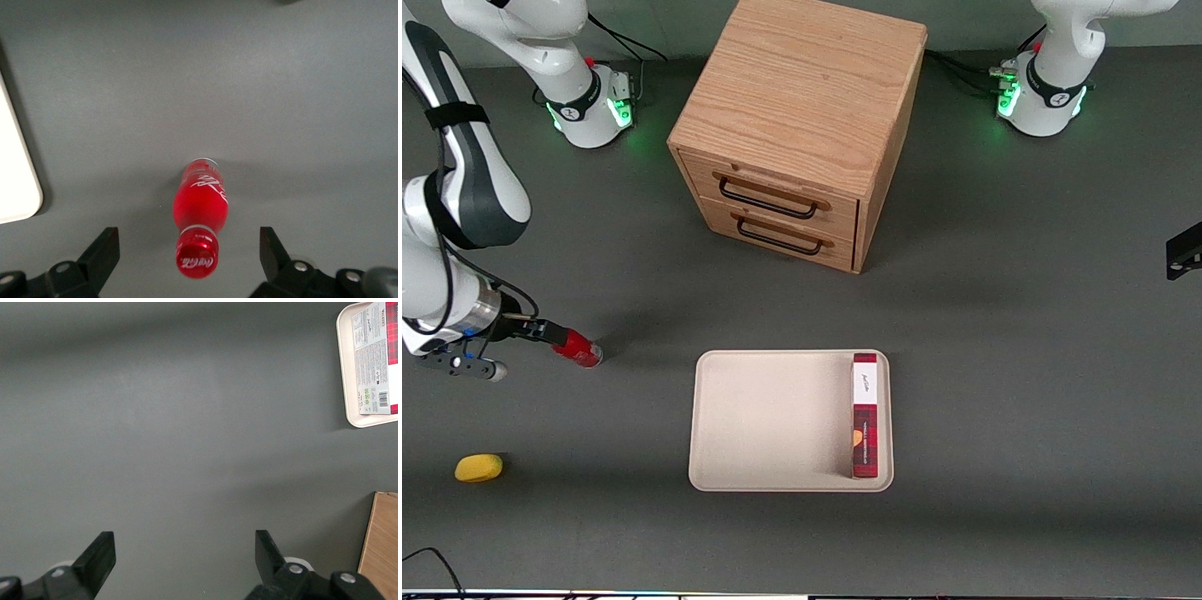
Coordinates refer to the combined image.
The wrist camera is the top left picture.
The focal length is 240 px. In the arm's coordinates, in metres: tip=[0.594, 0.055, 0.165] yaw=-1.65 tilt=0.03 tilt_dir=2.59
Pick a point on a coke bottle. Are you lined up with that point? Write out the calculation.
Coke bottle: pixel (200, 214)
Going straight down, the gripper lands at: (186, 229)
Offset right in the picture ≈ 0.008 m
Offset up in the picture ≈ -0.002 m
Picture right, in the arm's axes = (cos(yaw), sin(yaw)) = (cos(-1.65), sin(-1.65)) = (-0.079, -0.997)
Picture up, in the arm's axes = (-sin(yaw), cos(yaw)) = (0.997, -0.079)
Move = offset right × picture right + offset up × picture up = 0.008 × (-0.079, -0.997) + (-0.002) × (0.997, -0.079) = (-0.003, -0.008) m
Goal = tip + move = (0.594, 0.055) + (-0.003, -0.008) = (0.591, 0.047) m
Length of the move = √((-0.003)² + (-0.008)²) = 0.009 m
Lined up (within 0.02 m)? 0.009 < 0.02, so yes
